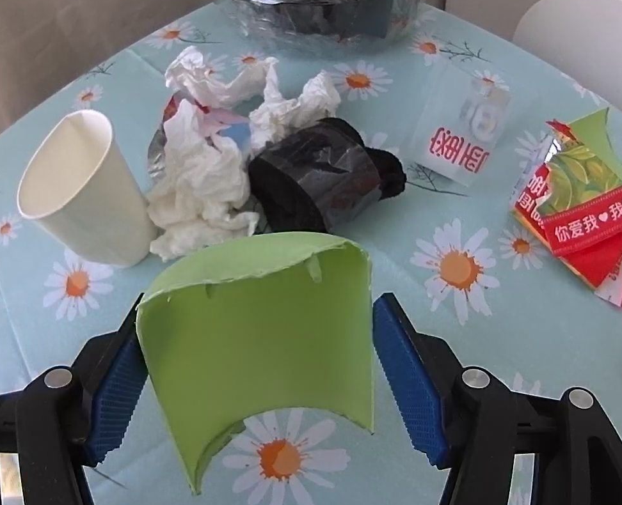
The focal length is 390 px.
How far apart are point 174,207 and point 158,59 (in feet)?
0.810

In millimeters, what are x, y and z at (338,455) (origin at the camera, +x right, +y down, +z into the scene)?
(17, 110, 193)

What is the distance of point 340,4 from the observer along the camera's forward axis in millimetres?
279

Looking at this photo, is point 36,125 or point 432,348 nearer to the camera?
point 432,348

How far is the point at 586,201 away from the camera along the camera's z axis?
21.4 cm

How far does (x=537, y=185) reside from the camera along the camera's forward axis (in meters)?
0.235

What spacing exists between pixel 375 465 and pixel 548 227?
17.6 cm

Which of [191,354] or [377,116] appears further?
[377,116]

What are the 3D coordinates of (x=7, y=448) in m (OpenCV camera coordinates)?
(-0.059, 0.044, 0.056)

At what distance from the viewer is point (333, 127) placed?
0.776ft

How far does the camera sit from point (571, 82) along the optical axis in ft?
1.062

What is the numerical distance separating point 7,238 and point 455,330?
35.6 centimetres

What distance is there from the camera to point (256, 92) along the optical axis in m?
0.294

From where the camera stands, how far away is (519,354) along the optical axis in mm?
210

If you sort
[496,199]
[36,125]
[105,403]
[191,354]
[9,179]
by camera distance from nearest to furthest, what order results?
[105,403] < [191,354] < [496,199] < [9,179] < [36,125]

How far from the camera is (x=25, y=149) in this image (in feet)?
1.063

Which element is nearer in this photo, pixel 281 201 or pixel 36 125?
pixel 281 201

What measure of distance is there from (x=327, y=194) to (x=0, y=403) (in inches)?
7.22

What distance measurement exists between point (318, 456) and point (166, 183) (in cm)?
18.6

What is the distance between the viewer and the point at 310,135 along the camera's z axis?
23.5cm

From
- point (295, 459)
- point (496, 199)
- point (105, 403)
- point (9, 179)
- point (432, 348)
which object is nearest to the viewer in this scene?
point (105, 403)

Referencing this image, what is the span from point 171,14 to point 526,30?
1.969 ft

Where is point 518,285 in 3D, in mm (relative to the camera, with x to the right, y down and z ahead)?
(135, 25, 231)
